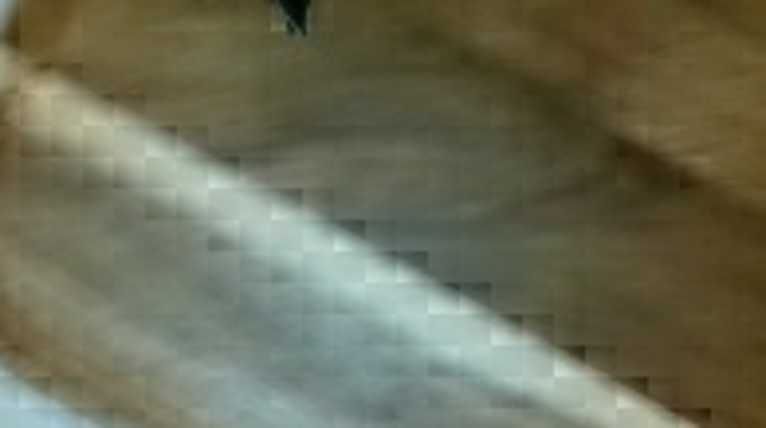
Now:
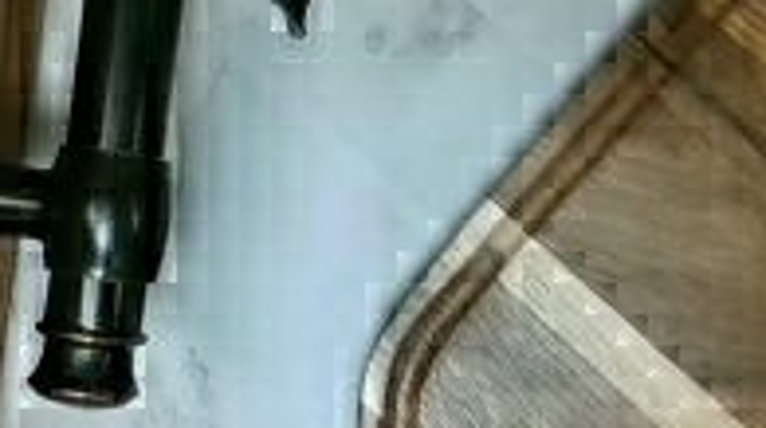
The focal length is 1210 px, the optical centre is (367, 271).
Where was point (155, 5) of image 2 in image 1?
out of view
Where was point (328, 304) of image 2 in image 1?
out of view
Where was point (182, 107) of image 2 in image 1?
out of view
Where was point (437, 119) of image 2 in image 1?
out of view
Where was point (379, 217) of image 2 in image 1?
out of view
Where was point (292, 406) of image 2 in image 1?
out of view
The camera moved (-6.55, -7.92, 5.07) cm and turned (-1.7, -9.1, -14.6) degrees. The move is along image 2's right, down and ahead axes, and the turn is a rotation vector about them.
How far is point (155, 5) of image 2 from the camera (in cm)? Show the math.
Match in image 1: out of view, so can't triangulate
Depth ~ 26.0 cm
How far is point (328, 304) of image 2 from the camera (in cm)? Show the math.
Match in image 1: out of view, so can't triangulate
Depth ~ 34.0 cm
